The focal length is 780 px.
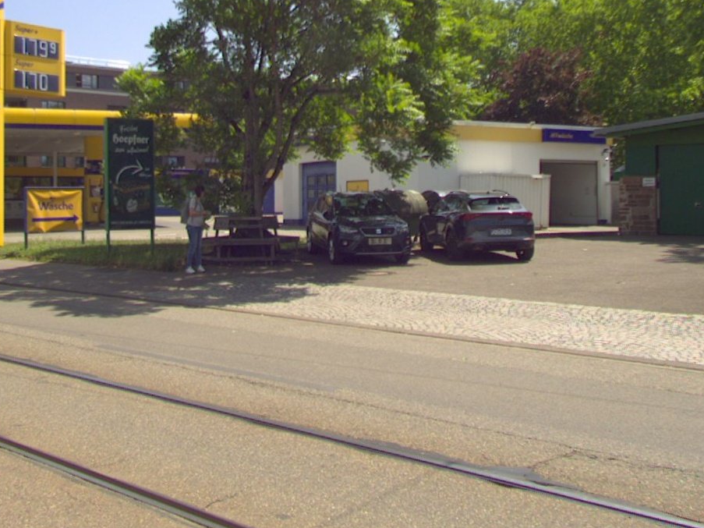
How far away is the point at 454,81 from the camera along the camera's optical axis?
1831cm

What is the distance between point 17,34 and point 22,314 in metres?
14.4

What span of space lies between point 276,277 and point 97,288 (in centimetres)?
331

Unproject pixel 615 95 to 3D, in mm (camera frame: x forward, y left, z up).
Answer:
(48041, -15713, 9888)

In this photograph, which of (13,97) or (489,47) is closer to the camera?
(489,47)

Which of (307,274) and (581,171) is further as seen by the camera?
(581,171)

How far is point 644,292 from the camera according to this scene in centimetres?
1212

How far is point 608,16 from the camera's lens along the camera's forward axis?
46955 mm

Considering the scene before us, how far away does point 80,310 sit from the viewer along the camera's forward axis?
11027 millimetres

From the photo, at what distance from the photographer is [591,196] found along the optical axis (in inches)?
1541

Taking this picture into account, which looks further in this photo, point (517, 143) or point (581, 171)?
point (581, 171)

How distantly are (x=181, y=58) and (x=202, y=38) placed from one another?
117 inches

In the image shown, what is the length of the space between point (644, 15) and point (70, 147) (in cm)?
3516

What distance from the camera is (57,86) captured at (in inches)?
898

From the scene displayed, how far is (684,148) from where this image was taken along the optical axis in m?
24.4

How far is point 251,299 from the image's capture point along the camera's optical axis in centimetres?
1247

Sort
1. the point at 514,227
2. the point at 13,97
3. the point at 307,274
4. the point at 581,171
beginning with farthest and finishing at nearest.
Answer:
1. the point at 581,171
2. the point at 13,97
3. the point at 514,227
4. the point at 307,274

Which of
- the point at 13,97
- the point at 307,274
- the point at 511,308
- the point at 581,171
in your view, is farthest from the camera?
the point at 581,171

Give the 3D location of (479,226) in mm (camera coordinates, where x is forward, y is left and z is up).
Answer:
(16917, -2649, 787)

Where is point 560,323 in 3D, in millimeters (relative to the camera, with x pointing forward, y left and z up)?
(10079, -2548, -687)

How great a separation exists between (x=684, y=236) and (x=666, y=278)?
11645 mm

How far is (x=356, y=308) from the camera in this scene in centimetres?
1143

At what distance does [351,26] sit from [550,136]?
75.5 feet
